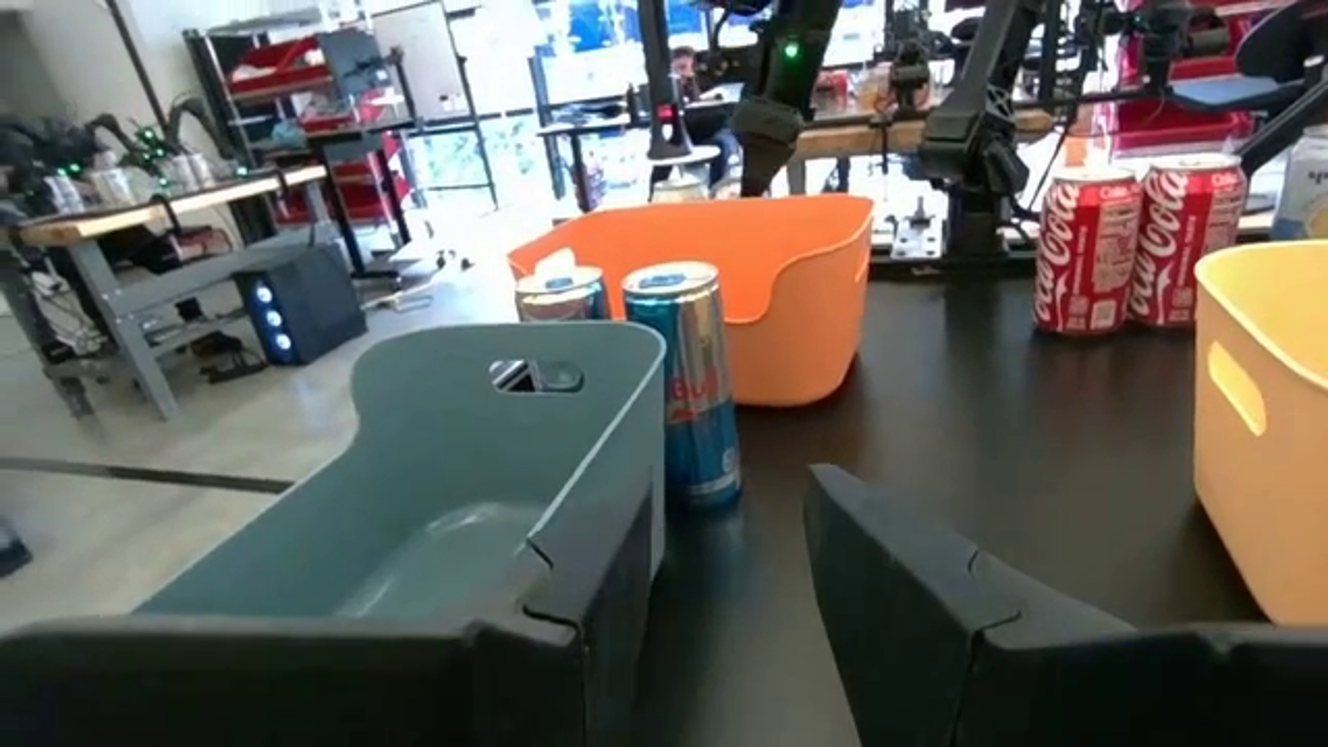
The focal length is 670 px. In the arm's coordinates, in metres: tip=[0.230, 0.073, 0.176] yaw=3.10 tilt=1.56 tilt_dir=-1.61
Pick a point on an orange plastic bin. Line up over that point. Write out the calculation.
Orange plastic bin: at (1260, 343)
Where the gripper would land: below the picture
Gap right in the picture ≈ 0.212 m
Gap up in the picture ≈ 0.151 m
Picture right, in the arm's axes = (cos(yaw), sin(yaw)) = (cos(3.10), sin(3.10)) = (-0.999, 0.042)
Picture up, in the arm's axes = (-sin(yaw), cos(yaw)) = (-0.042, -0.999)
Move = gap right × picture right + gap up × picture up = 0.212 × (-0.999, 0.042) + 0.151 × (-0.042, -0.999) = (-0.218, -0.142) m
New position = tip + move = (0.230, 0.073) + (-0.218, -0.142) = (0.012, -0.069) m
Distance to move = √((-0.218)² + (-0.142)²) = 0.260 m
Lined up before moving (within 0.02 m)? 0.260 ≥ 0.02, so no
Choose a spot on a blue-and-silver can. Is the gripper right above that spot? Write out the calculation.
Blue-and-silver can: at (565, 297)
Where the gripper would land: below the picture
Gap right in the picture ≈ -0.077 m
Gap up in the picture ≈ 0.285 m
Picture right, in the arm's axes = (cos(yaw), sin(yaw)) = (cos(3.10), sin(3.10)) = (-0.999, 0.042)
Picture up, in the arm's axes = (-sin(yaw), cos(yaw)) = (-0.042, -0.999)
Move = gap right × picture right + gap up × picture up = -0.077 × (-0.999, 0.042) + 0.285 × (-0.042, -0.999) = (0.065, -0.288) m
New position = tip + move = (0.230, 0.073) + (0.065, -0.288) = (0.295, -0.215) m
Distance to move = √(0.065² + (-0.288)²) = 0.295 m
Lined up (within 0.02 m)? 0.295 ≥ 0.02, so no
